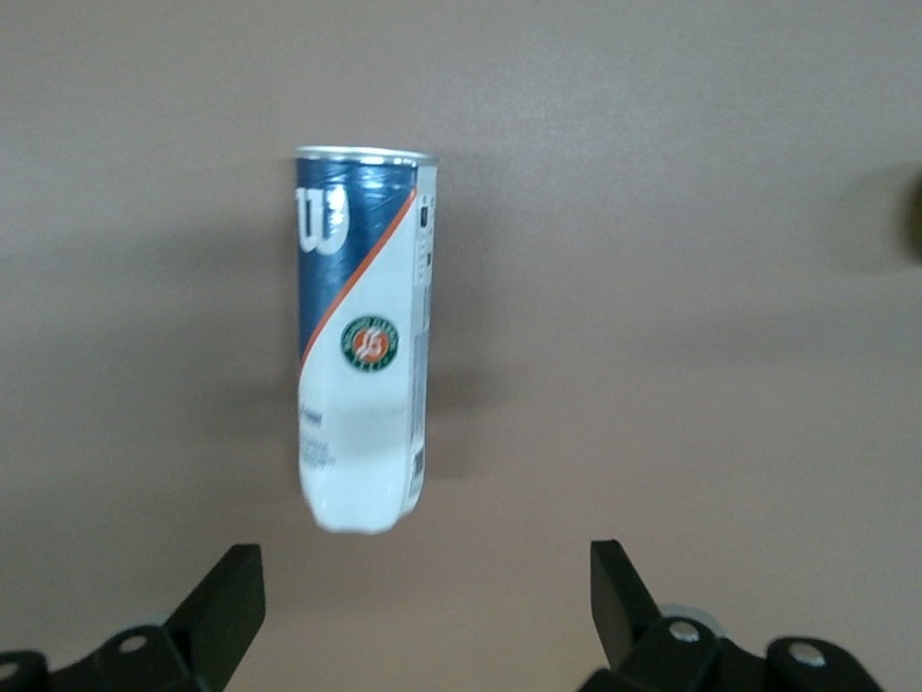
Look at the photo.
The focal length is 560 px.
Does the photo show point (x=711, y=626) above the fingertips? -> No.
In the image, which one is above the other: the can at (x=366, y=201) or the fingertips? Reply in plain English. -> In the image, the can at (x=366, y=201) is above the fingertips.
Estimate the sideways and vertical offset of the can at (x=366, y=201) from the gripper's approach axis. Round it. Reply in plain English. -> You'd move 1 in to the left and 5 in up.
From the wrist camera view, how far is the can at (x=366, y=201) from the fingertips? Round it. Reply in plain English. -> approx 7 in
